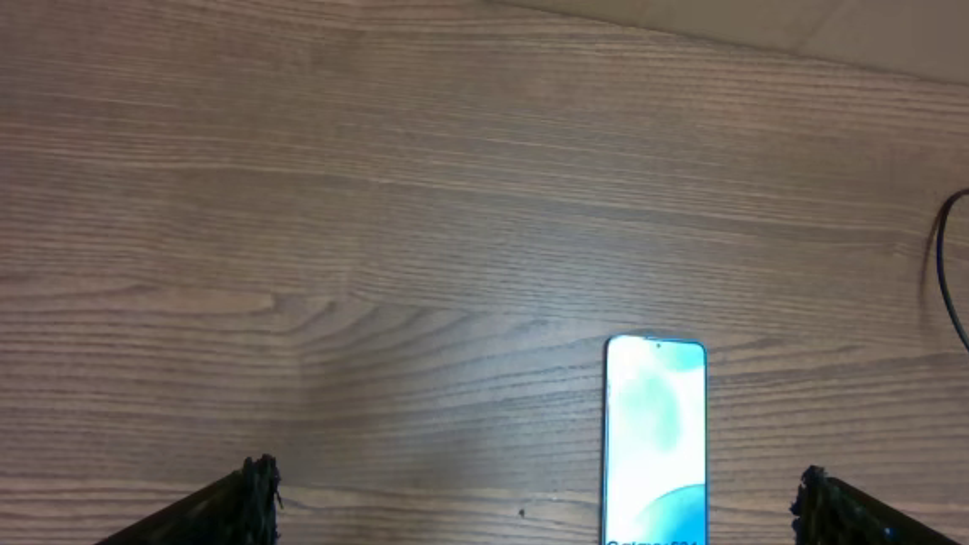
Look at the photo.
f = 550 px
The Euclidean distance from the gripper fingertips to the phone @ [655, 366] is three hundred ten millimetres.
